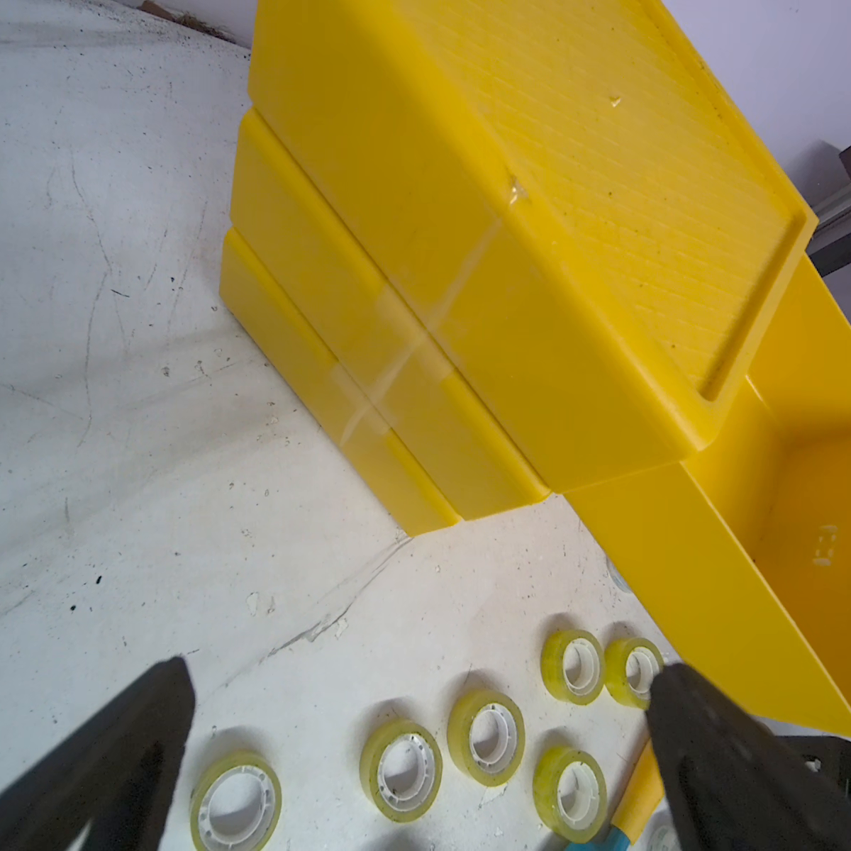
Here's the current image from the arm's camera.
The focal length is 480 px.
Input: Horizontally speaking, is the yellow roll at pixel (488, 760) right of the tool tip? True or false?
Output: true
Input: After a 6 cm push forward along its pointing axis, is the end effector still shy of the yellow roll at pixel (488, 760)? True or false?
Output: true
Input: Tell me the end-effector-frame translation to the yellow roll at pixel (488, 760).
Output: right 3.9 cm, down 23.1 cm, forward 11.7 cm
